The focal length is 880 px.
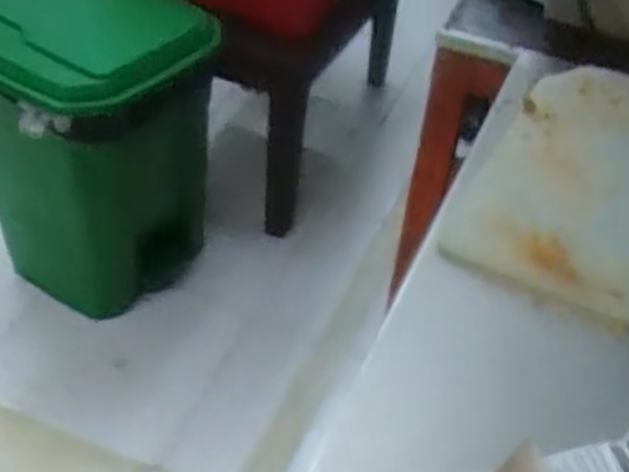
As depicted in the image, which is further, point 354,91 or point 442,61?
point 354,91

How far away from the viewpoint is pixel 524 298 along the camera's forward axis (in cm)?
68.4

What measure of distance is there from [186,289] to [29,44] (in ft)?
1.99

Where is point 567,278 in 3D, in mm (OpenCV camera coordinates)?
(203, 34, 696)

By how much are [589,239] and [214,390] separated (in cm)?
111.0

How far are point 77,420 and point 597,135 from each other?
123.6 cm

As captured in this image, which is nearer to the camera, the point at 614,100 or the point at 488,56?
the point at 614,100

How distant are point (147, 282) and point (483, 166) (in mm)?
1287

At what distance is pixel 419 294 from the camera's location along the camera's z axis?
681 millimetres

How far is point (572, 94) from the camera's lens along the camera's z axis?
89.4 centimetres

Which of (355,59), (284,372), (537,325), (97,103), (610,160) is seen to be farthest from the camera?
(355,59)

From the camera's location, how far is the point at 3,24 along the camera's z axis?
64.99 inches

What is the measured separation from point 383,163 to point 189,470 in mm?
966

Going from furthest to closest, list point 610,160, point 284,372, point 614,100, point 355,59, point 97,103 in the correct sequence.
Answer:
point 355,59 > point 284,372 > point 97,103 > point 614,100 > point 610,160

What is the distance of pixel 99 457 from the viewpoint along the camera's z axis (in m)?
1.58

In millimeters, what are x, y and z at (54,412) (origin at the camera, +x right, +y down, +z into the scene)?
(-506, 345, 1727)

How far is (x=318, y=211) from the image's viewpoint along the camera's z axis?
219.0 cm

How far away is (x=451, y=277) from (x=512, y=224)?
85 mm

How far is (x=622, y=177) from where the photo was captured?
0.78 meters

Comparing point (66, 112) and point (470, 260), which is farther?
point (66, 112)

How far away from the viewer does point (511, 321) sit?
26.54 inches

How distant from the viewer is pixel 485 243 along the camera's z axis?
71.8 cm

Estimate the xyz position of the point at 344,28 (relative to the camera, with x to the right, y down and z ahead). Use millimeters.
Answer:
(73, -501, 2121)
